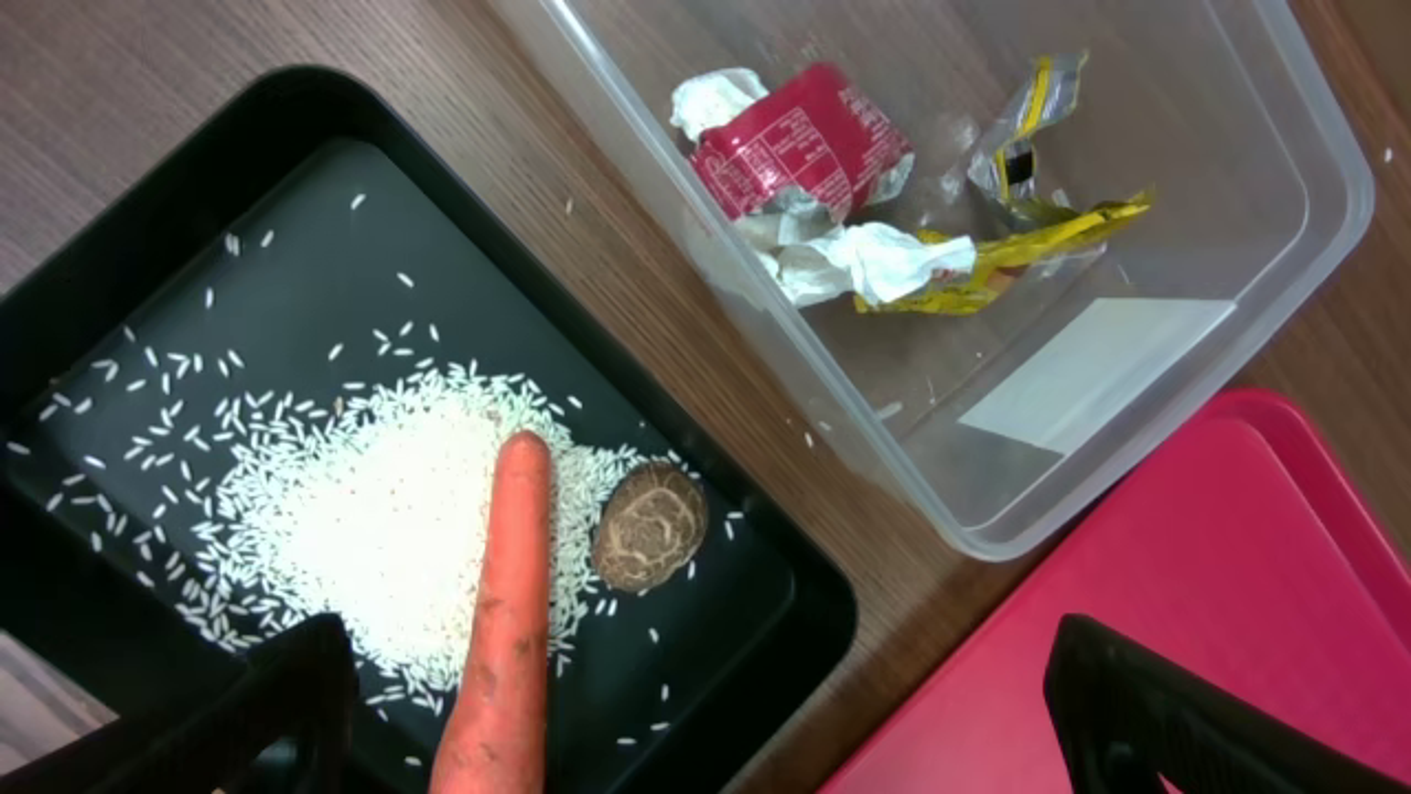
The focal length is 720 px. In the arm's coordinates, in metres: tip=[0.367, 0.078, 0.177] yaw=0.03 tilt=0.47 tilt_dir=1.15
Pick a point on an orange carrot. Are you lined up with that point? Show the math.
Orange carrot: at (492, 742)
Where the gripper would land: (600, 468)
Gap right in the picture ≈ -0.038 m
Gap up in the picture ≈ -0.088 m
Picture right, in the arm's axes = (cos(yaw), sin(yaw)) = (cos(0.03), sin(0.03)) = (1.000, 0.030)
Picture up, in the arm's axes = (-sin(yaw), cos(yaw)) = (-0.030, 1.000)
Move = gap right * picture right + gap up * picture up = -0.038 * (1.000, 0.030) + (-0.088) * (-0.030, 1.000) = (-0.035, -0.089) m
Target = tip + move = (0.367, 0.078) + (-0.035, -0.089) = (0.332, -0.011) m
Distance to move = sqrt((-0.035)^2 + (-0.089)^2) = 0.096 m
Lined up (within 0.02 m)? 0.096 >= 0.02, so no
